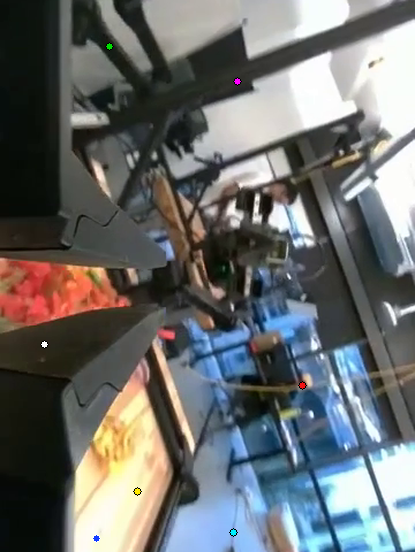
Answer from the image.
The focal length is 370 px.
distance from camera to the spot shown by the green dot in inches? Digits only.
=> 34.9
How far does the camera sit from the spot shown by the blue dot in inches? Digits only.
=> 17.9
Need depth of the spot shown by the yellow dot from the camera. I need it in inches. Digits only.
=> 23.0
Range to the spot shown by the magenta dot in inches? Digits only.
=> 28.6
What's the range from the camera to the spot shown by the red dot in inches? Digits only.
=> 173.4
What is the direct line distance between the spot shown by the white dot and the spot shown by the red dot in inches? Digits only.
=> 183.0
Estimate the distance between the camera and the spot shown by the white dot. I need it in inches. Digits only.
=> 3.1
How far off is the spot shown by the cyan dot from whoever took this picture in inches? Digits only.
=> 134.0
